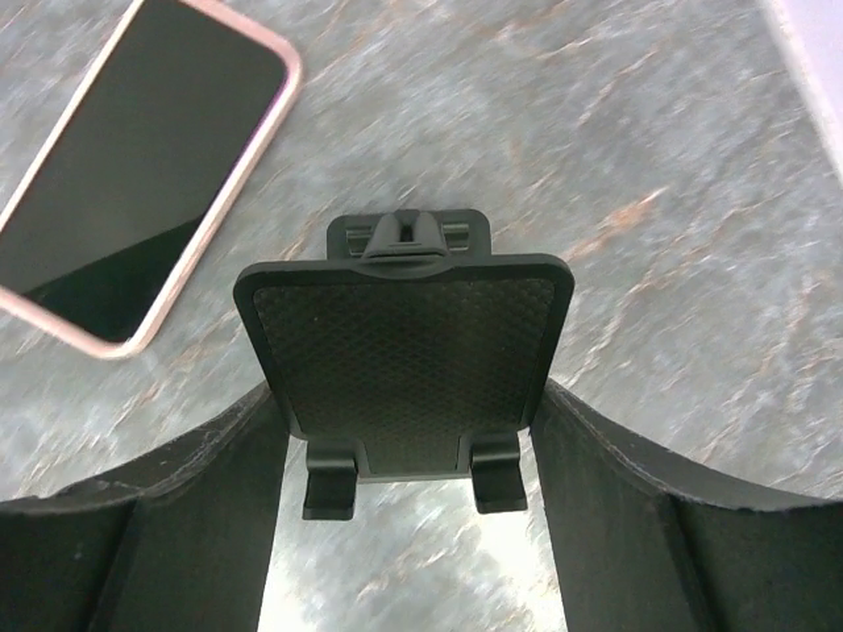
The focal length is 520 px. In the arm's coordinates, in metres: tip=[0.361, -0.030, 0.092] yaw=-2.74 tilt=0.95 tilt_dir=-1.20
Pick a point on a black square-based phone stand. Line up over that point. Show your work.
Black square-based phone stand: pixel (405, 348)
Going straight down, the gripper lands at: (412, 389)
Gap right in the image ~ -0.003 m
Gap up in the image ~ 0.011 m
Image right, in the arm's axes = (cos(yaw), sin(yaw)) = (cos(-2.74), sin(-2.74)) = (-0.920, -0.391)
Image up, in the arm's axes = (-sin(yaw), cos(yaw)) = (0.391, -0.920)
Move = gap right * image right + gap up * image up = -0.003 * (-0.920, -0.391) + 0.011 * (0.391, -0.920) = (0.007, -0.009) m
Goal = tip + move = (0.361, -0.030) + (0.007, -0.009) = (0.368, -0.039) m
Length of the move = sqrt(0.007**2 + (-0.009)**2) = 0.011 m
Lined up before moving (within 0.02 m)? 0.011 < 0.02, so yes
